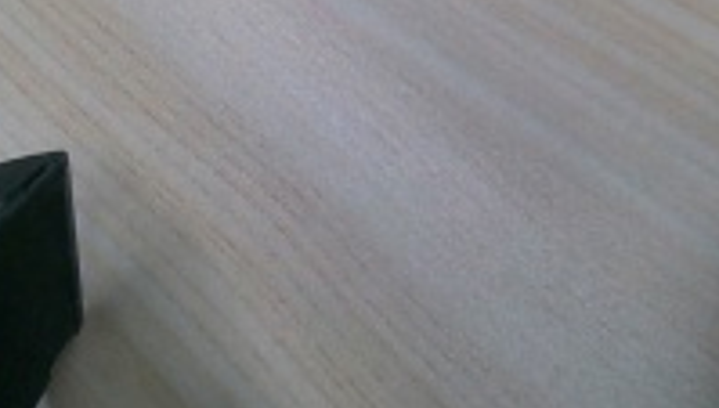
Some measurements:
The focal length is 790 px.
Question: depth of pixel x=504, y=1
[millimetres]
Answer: 118 mm.

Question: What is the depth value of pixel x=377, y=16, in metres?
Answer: 0.117 m.

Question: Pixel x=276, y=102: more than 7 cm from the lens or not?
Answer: Yes.

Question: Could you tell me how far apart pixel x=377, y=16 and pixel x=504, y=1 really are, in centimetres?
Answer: 2.0 cm.

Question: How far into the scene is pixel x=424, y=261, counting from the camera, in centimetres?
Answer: 10.3 cm.

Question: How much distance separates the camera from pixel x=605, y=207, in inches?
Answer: 4.2 in.

